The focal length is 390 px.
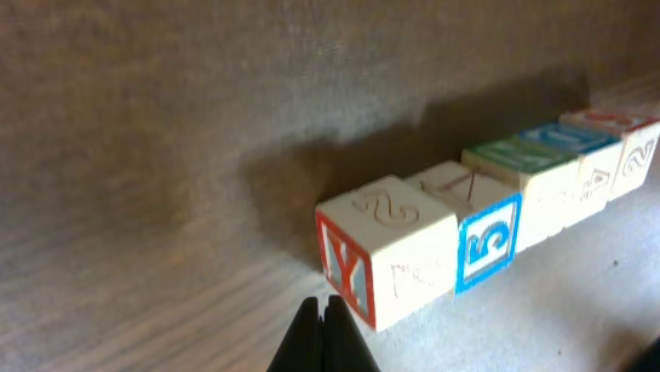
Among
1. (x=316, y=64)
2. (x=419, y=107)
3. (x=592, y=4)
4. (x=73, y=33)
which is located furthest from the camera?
(x=592, y=4)

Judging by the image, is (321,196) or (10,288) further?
(321,196)

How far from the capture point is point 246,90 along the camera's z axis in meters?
0.10

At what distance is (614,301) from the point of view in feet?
1.03

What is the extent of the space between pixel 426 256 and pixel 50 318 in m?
0.10

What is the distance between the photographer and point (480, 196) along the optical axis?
12.7cm

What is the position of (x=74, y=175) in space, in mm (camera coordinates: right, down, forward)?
(-58, -2, 88)

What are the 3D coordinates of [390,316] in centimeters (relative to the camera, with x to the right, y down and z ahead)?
(1.8, 3.8, 11.6)

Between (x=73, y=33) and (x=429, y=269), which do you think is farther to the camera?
(x=429, y=269)

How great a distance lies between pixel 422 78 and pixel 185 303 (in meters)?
0.10

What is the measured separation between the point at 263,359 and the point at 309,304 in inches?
2.57

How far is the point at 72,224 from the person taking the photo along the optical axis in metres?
0.09

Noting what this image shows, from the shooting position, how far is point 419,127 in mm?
136

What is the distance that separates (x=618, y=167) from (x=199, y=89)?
0.16 metres

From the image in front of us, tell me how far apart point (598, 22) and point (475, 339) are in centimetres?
16.6

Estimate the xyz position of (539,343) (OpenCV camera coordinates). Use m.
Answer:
(0.140, 0.105, 0.264)

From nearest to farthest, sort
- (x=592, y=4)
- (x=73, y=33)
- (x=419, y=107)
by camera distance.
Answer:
(x=73, y=33), (x=419, y=107), (x=592, y=4)

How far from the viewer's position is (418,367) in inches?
7.68

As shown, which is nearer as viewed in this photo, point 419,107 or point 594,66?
point 419,107

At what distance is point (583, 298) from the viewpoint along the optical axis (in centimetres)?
27.6

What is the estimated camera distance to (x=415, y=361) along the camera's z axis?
0.19m

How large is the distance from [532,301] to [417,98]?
169 mm

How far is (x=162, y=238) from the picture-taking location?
0.340 ft
